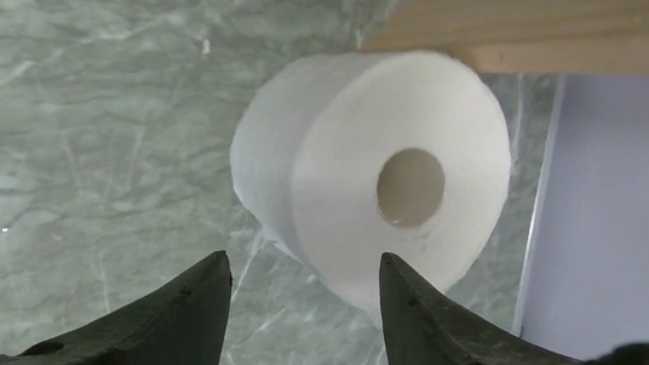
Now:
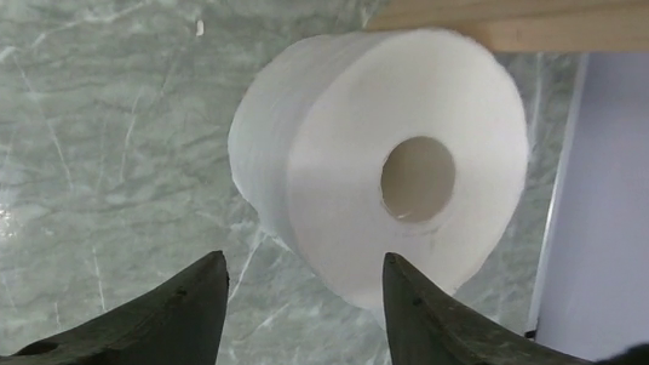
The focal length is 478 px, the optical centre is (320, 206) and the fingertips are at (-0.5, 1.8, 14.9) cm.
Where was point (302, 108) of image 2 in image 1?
[305, 121]
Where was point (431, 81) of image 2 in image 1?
[423, 99]
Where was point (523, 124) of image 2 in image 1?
[506, 139]
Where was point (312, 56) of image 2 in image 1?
[313, 74]
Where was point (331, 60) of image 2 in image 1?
[331, 78]
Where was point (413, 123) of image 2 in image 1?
[406, 136]
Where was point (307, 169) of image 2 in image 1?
[310, 177]
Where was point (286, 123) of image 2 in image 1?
[289, 135]
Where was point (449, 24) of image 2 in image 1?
[439, 47]
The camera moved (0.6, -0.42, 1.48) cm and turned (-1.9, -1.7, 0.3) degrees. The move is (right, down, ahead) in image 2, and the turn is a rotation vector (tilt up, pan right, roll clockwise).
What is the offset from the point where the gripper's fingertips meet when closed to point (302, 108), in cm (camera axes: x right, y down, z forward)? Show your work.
Match in image 1: (305, 121)
Lens distortion: small
Without the rotation = (305, 121) rotated by (1.9, 1.7, -0.3) degrees = (319, 105)
Parallax in x = 319 - 302 = 17 px
Pixels from centre = 319 - 320 = -1 px
Depth = (focal length * move right - pixels from centre * move ahead) / parallax = (478 * 0.6 - (-1) * 1.48) / 17 = (286.8 - (-1.48)) / 17 = 288.28 / 17 = 17.0 cm
Right of the camera = (x - centre x) * depth / focal length = (302 - 320) * 17.0 / 478 = -0.6 cm
Down from the camera = (y - centre y) * depth / focal length = (108 - 206) * 17.0 / 478 = -3.5 cm
From the fingertips = (right, down, depth) - fingertips = (-0.6, -3.5, 17.0) - (-0.5, 1.8, 14.9) = (-0.1, -5.3, 2.1) cm
If I closed now, would that point be between the fingertips? no
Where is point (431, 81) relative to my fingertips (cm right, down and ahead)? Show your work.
Match in image 1: (423, 99)
Lens distortion: small
Without the rotation = (423, 99) rotated by (1.9, 1.7, -0.3) degrees = (438, 81)
Parallax in x = 438 - 431 = 7 px, too small to triangulate
Depth by eye ≈ 17.6 cm
Right of the camera = (x - centre x) * depth / focal length = (431 - 320) * 17.6 / 478 = 4.1 cm
Down from the camera = (y - centre y) * depth / focal length = (81 - 206) * 17.6 / 478 = -4.6 cm
From the fingertips = (right, down, depth) - fingertips = (4.1, -4.6, 17.6) - (-0.5, 1.8, 14.9) = (4.6, -6.4, 2.7) cm
If I closed now, would that point be between the fingertips? no
